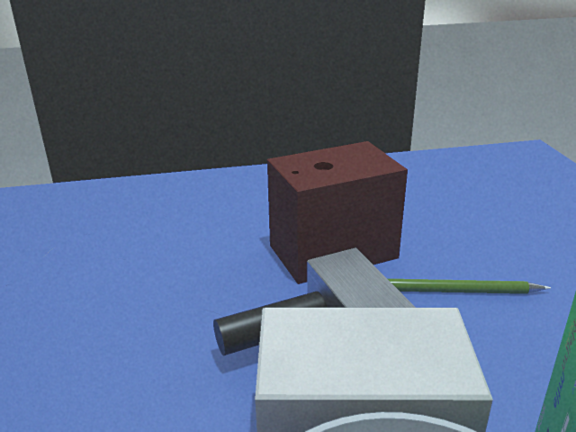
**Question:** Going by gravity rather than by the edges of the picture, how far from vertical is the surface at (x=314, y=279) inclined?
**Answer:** about 0 deg

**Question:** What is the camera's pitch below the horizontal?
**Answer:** about 30 deg

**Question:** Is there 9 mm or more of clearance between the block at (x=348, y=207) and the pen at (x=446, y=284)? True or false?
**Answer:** true

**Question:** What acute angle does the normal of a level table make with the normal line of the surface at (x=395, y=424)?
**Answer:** about 88 deg

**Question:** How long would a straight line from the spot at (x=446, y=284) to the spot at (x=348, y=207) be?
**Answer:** about 79 mm

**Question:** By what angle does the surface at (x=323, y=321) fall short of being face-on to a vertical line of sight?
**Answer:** about 0 deg

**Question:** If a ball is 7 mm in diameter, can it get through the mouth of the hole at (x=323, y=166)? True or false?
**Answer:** true

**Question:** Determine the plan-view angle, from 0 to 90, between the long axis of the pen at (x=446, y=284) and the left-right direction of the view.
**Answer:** about 3 deg

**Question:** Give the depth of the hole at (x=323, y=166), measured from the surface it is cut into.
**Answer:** about 5 mm

